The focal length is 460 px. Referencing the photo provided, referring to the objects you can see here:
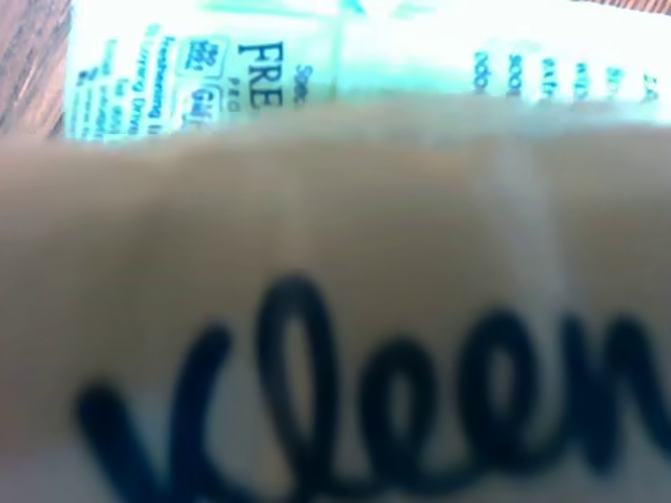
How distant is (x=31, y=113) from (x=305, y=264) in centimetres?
9.6

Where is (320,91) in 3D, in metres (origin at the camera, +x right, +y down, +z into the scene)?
(-0.004, -0.045, 0.127)

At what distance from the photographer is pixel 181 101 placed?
129 millimetres

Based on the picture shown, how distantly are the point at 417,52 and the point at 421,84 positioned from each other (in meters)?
0.011

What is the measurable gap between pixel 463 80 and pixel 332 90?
0.124 feet

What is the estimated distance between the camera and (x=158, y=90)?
0.130 metres

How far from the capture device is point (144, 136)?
0.413 feet

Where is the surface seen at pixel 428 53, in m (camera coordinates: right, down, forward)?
(0.027, -0.058, 0.132)

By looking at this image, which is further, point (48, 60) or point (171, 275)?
point (48, 60)

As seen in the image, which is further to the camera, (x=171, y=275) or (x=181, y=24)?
(x=181, y=24)

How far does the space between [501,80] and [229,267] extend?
0.092 m

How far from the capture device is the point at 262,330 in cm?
10.2

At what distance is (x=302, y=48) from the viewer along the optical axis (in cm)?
12.8

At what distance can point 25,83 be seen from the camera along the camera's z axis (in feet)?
0.437

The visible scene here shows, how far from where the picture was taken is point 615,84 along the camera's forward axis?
0.439 ft

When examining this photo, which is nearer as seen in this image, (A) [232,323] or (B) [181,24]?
(A) [232,323]

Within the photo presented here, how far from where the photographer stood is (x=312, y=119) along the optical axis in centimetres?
12.6

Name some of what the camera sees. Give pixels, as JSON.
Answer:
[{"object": "packet", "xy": [350, 280]}]
